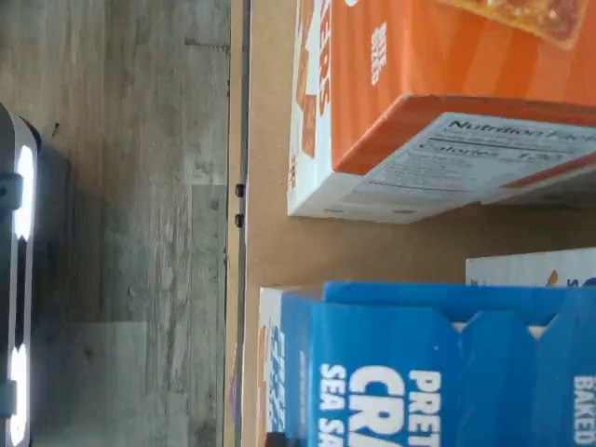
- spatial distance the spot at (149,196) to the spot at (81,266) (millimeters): 169
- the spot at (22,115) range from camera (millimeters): 998
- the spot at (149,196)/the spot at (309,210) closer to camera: spot at (309,210)
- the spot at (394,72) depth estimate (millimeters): 127
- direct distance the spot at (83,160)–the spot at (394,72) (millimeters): 979
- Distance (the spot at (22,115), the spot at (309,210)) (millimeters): 885
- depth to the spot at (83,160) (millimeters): 1007
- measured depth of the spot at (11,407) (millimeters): 628
